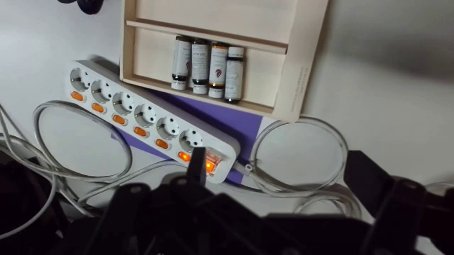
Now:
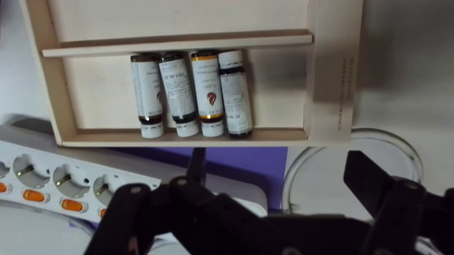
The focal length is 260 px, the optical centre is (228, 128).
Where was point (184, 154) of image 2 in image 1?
[193, 104]
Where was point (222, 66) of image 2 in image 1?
[229, 55]
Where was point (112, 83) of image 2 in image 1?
[161, 49]
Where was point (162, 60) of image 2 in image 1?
[194, 42]
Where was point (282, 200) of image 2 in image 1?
[251, 154]
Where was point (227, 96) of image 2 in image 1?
[228, 74]
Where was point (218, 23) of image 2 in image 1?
[234, 27]
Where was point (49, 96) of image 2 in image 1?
[123, 49]
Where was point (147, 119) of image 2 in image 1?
[176, 77]
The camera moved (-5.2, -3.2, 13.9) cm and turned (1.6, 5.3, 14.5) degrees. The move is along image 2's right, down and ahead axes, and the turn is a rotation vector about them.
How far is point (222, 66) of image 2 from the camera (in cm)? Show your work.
Match in image 1: (229, 55)
Lens distortion: small
With the camera's turn undone = (229, 55) rotated by (-1.6, -5.3, -14.5) degrees = (188, 67)
Shift in x = 188 − 222 = -34 px
Pixels from centre = 188 − 228 = -40 px
Depth = (focal length × move right − pixels from centre × move ahead) / shift = (260 × (-5.2) − (-40) × 13.9) / (-34) = (-1352 − (-556)) / (-34) = -796 / (-34) = 23.4 cm
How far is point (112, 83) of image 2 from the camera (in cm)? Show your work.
Match in image 1: (161, 49)
Lens distortion: small
With the camera's turn undone = (161, 49) rotated by (-1.6, -5.3, -14.5) degrees = (118, 77)
Shift in x = 118 − 112 = 6 px, too small to triangulate
Depth ≈ 26.4 cm
